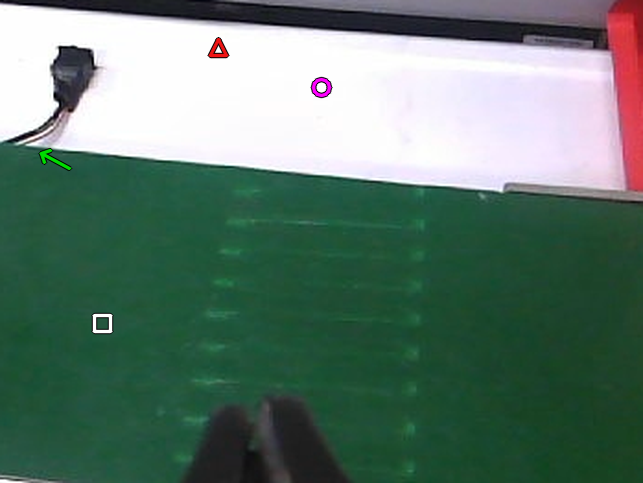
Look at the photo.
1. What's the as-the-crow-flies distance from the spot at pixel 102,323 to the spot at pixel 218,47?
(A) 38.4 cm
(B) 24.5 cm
(B) 24.5 cm
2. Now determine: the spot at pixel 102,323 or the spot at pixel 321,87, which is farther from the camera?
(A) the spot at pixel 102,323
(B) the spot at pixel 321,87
(B) the spot at pixel 321,87
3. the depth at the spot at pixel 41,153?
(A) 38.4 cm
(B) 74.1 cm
(A) 38.4 cm
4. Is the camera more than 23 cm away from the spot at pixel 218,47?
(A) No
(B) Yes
(B) Yes
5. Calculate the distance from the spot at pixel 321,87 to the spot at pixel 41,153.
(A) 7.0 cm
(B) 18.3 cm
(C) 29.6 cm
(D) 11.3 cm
(B) 18.3 cm
